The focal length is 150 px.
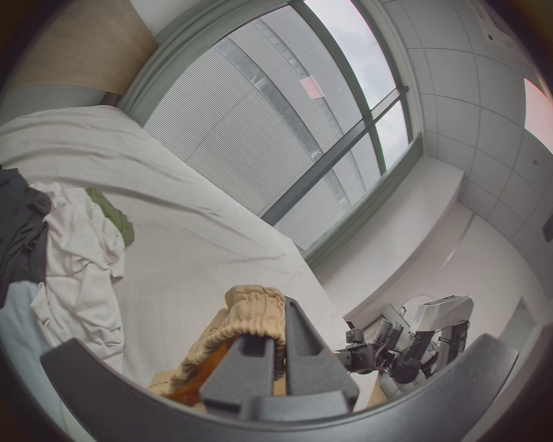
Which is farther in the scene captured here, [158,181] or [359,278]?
[359,278]

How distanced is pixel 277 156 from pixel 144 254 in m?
1.242

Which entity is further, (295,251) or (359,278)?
(359,278)

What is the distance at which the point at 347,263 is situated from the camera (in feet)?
6.099

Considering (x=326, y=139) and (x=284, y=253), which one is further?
(x=326, y=139)

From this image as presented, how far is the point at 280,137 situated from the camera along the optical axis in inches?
46.78

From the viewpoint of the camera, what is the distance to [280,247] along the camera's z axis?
1.123 m

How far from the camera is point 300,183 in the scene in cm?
146.1

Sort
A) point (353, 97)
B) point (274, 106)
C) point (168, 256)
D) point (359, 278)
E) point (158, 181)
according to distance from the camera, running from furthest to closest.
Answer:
point (359, 278)
point (353, 97)
point (274, 106)
point (158, 181)
point (168, 256)

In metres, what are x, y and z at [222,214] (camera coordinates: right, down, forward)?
(-0.283, -0.035, 0.756)

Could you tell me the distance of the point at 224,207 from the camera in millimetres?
858

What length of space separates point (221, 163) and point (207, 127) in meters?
0.298

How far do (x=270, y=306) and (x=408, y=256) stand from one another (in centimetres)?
213.7

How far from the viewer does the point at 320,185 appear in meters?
1.496

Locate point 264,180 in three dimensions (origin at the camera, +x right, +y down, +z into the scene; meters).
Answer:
(-0.106, -0.376, 1.353)

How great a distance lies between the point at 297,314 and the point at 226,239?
0.579m

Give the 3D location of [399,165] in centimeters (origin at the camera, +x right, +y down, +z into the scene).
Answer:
(172.1, -77.7, 163.1)

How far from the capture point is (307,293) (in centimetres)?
82.1

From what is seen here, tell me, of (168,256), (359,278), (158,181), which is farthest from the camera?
(359,278)

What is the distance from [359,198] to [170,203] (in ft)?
6.430

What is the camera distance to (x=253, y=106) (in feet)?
3.191

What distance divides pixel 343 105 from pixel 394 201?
58.97 inches

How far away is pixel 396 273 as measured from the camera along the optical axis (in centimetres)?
152.7
